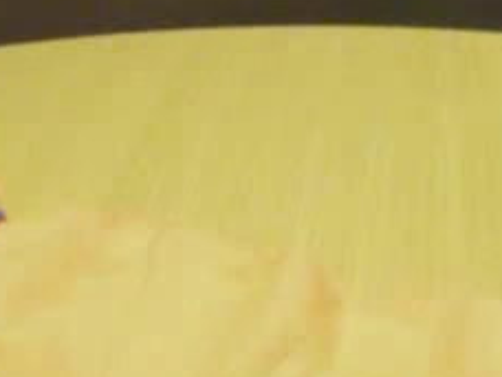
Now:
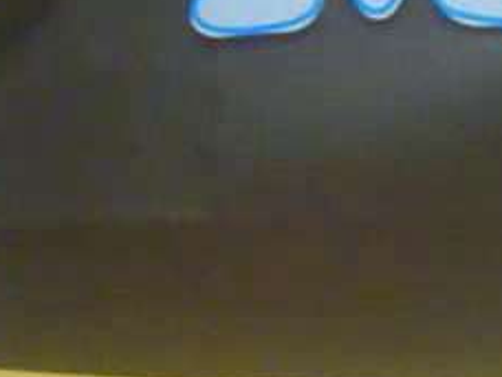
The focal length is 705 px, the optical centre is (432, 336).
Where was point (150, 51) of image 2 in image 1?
out of view
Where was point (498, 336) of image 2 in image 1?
out of view
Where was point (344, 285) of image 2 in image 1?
out of view
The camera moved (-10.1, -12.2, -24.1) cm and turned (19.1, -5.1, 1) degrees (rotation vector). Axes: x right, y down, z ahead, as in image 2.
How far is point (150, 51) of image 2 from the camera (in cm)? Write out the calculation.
In image 1: out of view, so can't triangulate
Depth ≈ 53.0 cm
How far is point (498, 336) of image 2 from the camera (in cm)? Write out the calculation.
In image 1: out of view, so can't triangulate
Depth ≈ 64.8 cm
